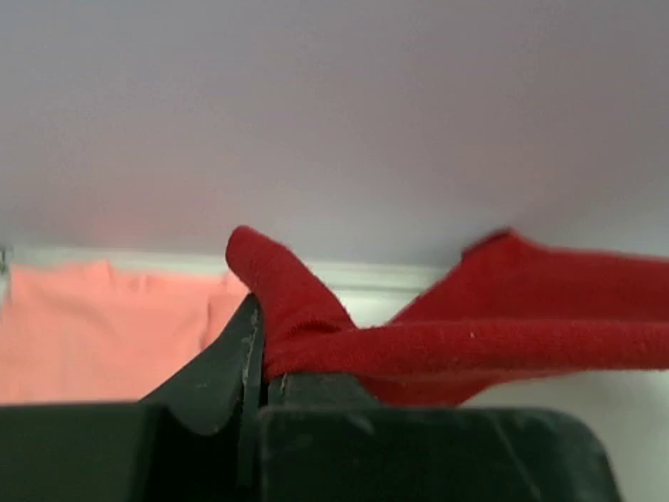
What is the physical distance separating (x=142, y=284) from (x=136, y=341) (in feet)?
0.234

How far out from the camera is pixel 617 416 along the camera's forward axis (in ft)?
2.147

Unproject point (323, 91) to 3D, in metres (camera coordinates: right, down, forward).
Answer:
(-0.010, -0.136, 0.471)

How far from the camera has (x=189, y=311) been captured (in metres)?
0.593

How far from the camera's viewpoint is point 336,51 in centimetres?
43.9

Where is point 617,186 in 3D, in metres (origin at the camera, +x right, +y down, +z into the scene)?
(0.297, -0.068, 0.600)

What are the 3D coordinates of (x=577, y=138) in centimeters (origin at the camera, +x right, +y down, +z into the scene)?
(22.9, -10.7, 53.4)

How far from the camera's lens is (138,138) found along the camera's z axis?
0.506 m

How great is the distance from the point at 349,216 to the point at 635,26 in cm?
31.5

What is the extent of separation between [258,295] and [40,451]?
0.343ft

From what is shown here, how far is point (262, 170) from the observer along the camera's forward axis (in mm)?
552

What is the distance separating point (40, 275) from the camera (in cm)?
56.8

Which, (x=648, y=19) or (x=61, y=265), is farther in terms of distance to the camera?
(x=61, y=265)

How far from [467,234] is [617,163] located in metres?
0.172

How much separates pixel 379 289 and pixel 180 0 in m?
0.414

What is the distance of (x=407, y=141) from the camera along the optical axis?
1.733ft

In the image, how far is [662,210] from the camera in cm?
63.8

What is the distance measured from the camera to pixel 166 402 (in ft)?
0.250

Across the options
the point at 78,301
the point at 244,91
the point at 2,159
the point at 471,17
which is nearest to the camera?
the point at 471,17

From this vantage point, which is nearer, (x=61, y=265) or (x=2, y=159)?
(x=2, y=159)

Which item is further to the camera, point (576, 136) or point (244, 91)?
point (576, 136)

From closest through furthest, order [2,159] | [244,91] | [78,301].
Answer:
[244,91] → [2,159] → [78,301]

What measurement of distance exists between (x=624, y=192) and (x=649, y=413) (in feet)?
0.868
